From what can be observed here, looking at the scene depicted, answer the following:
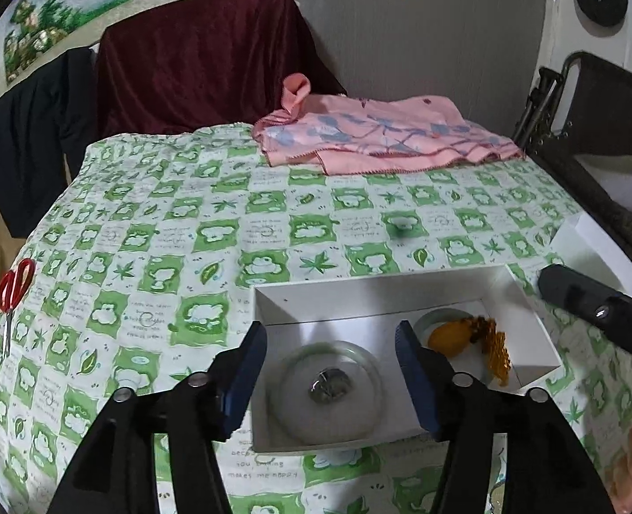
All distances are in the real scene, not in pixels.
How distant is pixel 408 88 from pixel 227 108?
0.484 metres

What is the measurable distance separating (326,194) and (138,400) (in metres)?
0.270

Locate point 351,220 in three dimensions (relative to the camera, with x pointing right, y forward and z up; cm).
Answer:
(3.5, 27.2, 3.6)

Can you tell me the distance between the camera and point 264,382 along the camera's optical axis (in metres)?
0.152

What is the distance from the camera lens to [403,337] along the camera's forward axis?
0.337 ft

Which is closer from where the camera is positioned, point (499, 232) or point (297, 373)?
point (297, 373)

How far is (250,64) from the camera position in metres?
0.389

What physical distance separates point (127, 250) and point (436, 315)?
0.289m

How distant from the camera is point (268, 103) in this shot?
1.434 feet

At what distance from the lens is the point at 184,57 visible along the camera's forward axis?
14.25 inches

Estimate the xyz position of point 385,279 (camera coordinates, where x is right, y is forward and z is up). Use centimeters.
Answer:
(4.2, 16.4, -1.4)

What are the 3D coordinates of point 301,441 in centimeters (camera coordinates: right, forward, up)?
(-1.0, 13.1, -10.5)

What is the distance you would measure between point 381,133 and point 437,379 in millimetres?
409

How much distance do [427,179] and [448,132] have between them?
0.639 feet

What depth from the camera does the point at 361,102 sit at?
1.931ft

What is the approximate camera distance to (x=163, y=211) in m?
0.276

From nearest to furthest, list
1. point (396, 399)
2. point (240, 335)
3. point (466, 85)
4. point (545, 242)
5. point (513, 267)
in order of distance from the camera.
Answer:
point (396, 399)
point (240, 335)
point (513, 267)
point (545, 242)
point (466, 85)

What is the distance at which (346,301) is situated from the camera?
0.174 m

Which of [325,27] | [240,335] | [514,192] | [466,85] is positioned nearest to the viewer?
[240,335]

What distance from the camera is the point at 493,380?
0.484ft

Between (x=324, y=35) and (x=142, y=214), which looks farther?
(x=324, y=35)

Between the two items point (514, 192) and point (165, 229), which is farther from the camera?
point (514, 192)

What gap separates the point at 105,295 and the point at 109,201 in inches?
7.13
